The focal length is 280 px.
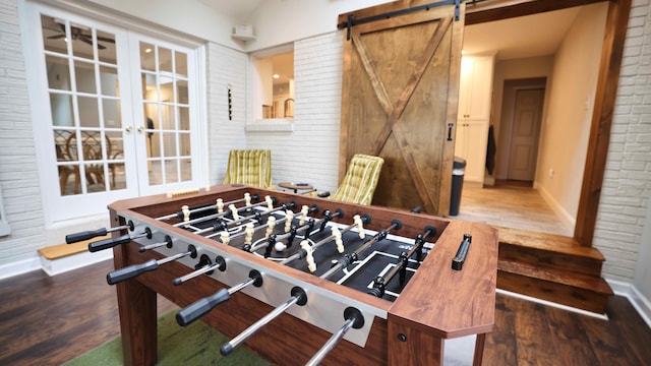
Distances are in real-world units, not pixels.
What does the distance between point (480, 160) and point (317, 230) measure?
431cm

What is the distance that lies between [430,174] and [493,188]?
295cm

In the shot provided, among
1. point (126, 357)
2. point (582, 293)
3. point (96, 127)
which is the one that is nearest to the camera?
point (126, 357)

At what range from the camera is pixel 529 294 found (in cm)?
209

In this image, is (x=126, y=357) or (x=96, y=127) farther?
(x=96, y=127)

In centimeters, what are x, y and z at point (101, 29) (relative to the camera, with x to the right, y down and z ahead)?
(-223, -152, 279)

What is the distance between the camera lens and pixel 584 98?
2.79 meters

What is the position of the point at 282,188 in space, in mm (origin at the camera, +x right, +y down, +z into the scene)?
(-567, 73, 3680)

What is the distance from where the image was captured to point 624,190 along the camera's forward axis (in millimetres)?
2062

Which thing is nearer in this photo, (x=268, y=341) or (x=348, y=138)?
(x=268, y=341)

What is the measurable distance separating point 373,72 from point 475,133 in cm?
262

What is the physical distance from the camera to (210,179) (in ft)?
12.8

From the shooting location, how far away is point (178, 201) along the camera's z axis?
1.46m

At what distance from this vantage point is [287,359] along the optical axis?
28.9 inches

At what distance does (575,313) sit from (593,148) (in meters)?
1.22

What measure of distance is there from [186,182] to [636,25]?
4.52m

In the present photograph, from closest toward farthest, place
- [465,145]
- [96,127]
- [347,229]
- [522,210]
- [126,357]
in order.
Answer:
[347,229], [126,357], [96,127], [522,210], [465,145]

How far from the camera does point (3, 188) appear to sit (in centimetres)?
225

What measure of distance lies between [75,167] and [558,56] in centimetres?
643

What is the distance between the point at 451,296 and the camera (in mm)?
625

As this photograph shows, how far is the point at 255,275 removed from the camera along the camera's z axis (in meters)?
0.74

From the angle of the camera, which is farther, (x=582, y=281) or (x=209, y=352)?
(x=582, y=281)

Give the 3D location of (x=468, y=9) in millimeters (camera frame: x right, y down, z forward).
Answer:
(1293, -1569, 2539)
